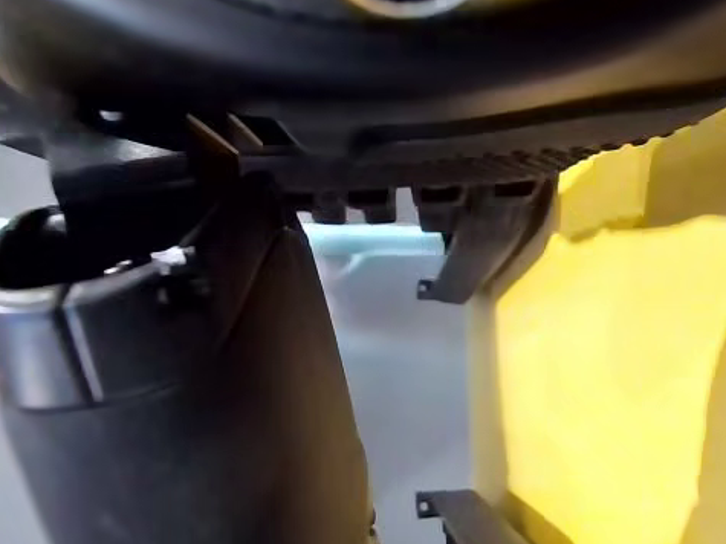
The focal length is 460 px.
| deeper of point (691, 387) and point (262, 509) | point (691, 387) |
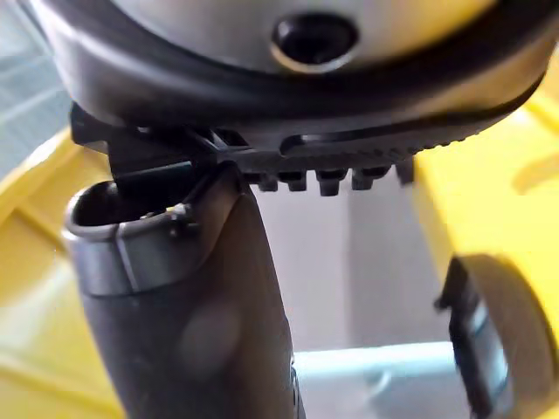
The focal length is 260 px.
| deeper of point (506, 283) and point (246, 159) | point (506, 283) |
